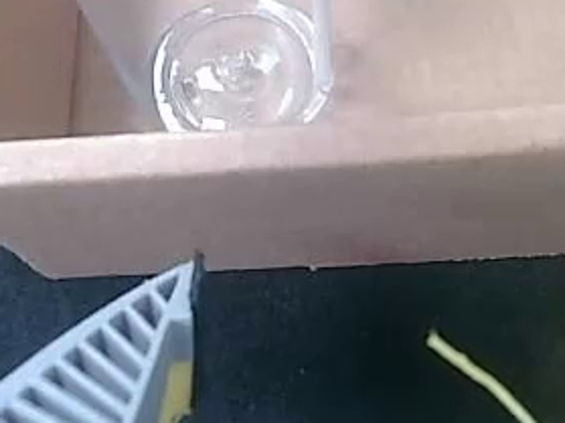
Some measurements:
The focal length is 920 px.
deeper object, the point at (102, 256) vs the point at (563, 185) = point at (102, 256)
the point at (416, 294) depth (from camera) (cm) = 17.3
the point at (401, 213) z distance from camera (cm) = 14.9
